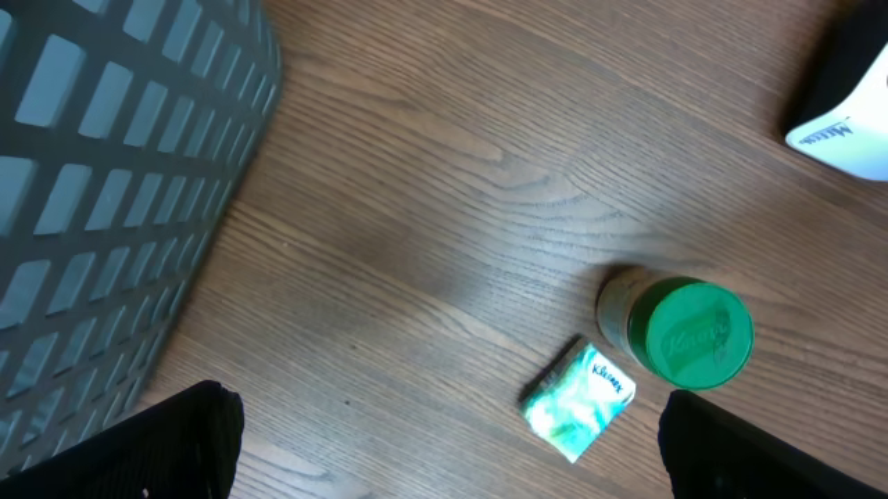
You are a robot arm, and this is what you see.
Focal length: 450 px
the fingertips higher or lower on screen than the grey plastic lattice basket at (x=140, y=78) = lower
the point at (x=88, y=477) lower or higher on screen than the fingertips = lower
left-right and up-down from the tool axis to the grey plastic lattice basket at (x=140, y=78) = 10.9 cm left and 5.7 cm up
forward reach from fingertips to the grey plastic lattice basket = 10.1 cm
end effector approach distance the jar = 14.8 cm
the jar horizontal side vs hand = right
